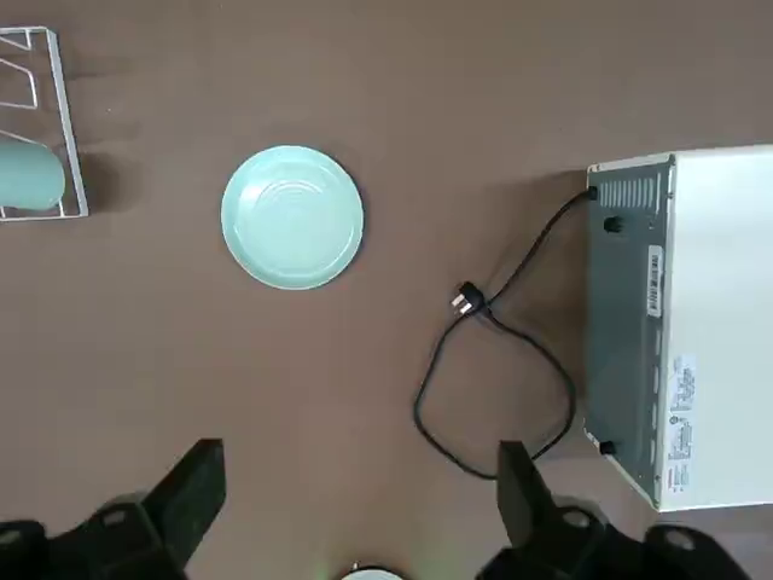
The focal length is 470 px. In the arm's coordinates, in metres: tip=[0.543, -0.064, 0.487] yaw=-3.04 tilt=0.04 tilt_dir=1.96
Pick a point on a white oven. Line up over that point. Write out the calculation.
White oven: at (724, 325)
Going straight down, the gripper lands at: (384, 273)
Offset right in the picture ≈ 0.324 m
Offset up in the picture ≈ -0.025 m
Picture right, in the arm's axes = (cos(yaw), sin(yaw)) = (cos(-3.04), sin(-3.04)) = (-0.995, -0.101)
Picture up, in the arm's axes = (-sin(yaw), cos(yaw)) = (0.101, -0.995)
Move = offset right × picture right + offset up × picture up = 0.324 × (-0.995, -0.101) + (-0.025) × (0.101, -0.995) = (-0.325, -0.008) m
Target = tip + move = (0.543, -0.064) + (-0.325, -0.008) = (0.218, -0.072) m
Distance to move = √((-0.325)² + (-0.008)²) = 0.325 m
Lined up before moving (within 0.02 m)? 0.325 ≥ 0.02, so no
